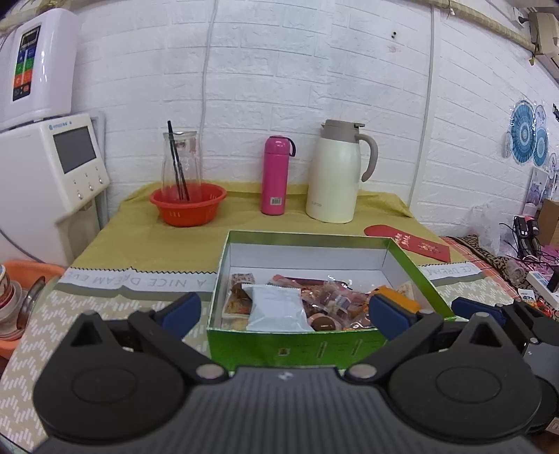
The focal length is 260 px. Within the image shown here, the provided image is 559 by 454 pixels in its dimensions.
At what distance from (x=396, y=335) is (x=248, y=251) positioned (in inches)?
13.09

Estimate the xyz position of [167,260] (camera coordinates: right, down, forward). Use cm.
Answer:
(-21.2, 4.9, 42.3)

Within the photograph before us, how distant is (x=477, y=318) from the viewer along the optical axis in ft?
0.239

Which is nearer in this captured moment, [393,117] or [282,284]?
[282,284]

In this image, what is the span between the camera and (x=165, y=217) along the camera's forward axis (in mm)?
537

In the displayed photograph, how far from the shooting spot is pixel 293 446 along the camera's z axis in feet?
0.117

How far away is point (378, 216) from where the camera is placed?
0.739m

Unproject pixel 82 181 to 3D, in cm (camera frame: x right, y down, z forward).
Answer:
(-48.4, -12.1, 46.3)

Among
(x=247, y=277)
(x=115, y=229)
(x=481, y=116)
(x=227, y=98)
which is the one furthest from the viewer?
(x=481, y=116)

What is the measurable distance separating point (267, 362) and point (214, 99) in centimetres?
61.0

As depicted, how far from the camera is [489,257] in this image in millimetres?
720

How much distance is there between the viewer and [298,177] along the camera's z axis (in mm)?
721

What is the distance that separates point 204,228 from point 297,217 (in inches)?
9.64

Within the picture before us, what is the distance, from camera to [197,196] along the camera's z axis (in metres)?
0.570

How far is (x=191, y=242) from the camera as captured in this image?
487mm

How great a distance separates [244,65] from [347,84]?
283 mm

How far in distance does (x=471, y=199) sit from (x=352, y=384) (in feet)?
3.634

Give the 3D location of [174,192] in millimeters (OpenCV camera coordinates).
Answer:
(-255, -90, 539)

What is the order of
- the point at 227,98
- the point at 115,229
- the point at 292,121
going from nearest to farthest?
the point at 115,229 < the point at 227,98 < the point at 292,121

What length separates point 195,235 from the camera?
0.519m

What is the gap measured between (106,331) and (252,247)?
34.4 centimetres

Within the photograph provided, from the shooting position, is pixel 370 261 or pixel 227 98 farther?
pixel 227 98

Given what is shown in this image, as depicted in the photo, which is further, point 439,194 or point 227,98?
point 439,194
